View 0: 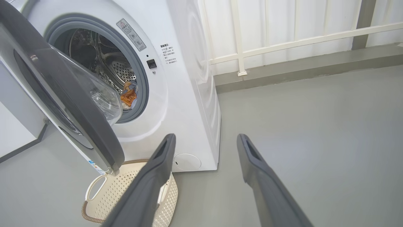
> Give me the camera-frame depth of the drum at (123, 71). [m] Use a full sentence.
The depth of the drum at (123, 71) is 0.743 m.
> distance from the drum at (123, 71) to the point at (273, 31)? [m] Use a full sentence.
The distance separating the drum at (123, 71) and the point at (273, 31) is roughly 0.978 m.
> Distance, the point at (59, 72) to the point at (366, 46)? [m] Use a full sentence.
A straight line from the point at (59, 72) to the point at (366, 46) would be 1.740 m long.
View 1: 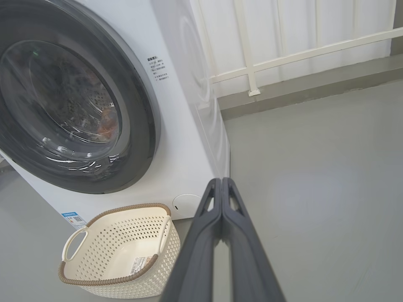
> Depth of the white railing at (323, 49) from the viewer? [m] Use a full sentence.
Along the camera's viewing axis, the white railing at (323, 49) is 1.044 m out.
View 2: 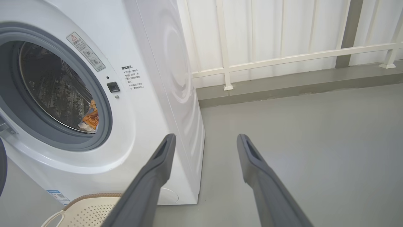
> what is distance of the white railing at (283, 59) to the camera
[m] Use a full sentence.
In camera coordinates, the white railing at (283, 59) has a depth of 1.020 m.
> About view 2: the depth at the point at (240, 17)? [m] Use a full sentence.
The point at (240, 17) appears at a camera distance of 0.926 m.
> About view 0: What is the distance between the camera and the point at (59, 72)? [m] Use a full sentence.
The camera sees the point at (59, 72) at a depth of 0.215 m.
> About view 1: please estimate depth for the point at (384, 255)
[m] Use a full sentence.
From the lens, the point at (384, 255) is about 0.412 m away.
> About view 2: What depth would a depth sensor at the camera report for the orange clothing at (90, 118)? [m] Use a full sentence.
Relative to the camera, the orange clothing at (90, 118) sits at a depth of 0.517 m.
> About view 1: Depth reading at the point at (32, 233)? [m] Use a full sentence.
The point at (32, 233) lies at roughly 0.934 m from the camera.
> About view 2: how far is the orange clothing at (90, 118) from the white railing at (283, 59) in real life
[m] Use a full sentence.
The vector from the white railing at (283, 59) to the orange clothing at (90, 118) has a length of 1.117 m.
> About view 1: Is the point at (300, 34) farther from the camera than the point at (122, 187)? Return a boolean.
True
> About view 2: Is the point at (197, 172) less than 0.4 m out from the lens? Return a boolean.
False
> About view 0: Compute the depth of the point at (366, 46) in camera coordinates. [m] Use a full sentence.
The range from the camera to the point at (366, 46) is 1.083 m.
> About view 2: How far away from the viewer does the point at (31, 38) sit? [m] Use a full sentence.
From where the picture was taken, the point at (31, 38) is about 0.281 m away.
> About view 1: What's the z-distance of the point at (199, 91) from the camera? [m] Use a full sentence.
The image puts the point at (199, 91) at a depth of 0.559 m.
